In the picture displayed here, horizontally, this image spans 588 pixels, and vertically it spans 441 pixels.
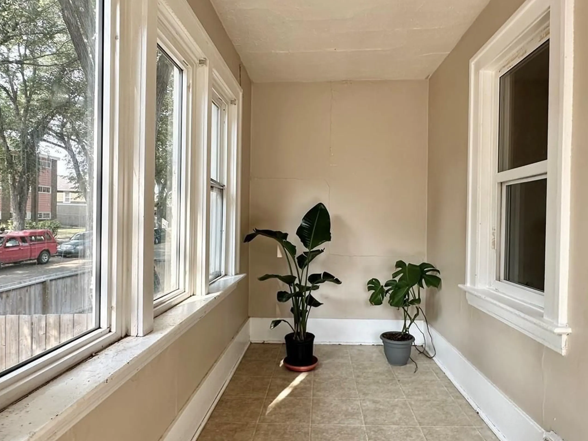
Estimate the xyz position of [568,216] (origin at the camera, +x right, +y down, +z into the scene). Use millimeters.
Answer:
(1134, -15, 1441)

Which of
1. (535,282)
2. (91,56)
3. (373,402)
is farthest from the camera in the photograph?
(373,402)

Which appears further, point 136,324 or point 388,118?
point 388,118

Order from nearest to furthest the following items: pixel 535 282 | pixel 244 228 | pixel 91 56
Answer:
pixel 91 56, pixel 535 282, pixel 244 228

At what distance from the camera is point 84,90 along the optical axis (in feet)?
4.11

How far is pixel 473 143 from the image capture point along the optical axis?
240cm

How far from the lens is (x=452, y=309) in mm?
2734

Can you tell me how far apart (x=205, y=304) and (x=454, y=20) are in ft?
7.93

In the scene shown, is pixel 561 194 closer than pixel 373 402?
Yes

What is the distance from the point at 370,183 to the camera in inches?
136

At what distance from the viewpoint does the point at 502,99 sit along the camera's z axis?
7.51ft

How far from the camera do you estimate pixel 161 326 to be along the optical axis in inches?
61.0

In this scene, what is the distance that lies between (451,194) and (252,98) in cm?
207

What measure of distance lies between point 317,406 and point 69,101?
6.87ft

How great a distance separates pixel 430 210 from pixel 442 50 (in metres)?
1.37

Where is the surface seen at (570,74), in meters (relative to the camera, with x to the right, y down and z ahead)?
(1.12, -0.59, 1.42)

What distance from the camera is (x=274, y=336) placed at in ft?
11.6

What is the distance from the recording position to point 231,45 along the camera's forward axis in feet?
9.08

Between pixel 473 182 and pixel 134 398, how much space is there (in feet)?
7.51

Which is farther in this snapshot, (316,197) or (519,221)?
(316,197)

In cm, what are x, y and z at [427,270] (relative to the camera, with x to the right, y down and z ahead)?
(118, 44, 309)

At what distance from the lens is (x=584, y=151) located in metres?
1.36

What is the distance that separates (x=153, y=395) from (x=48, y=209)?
85 cm
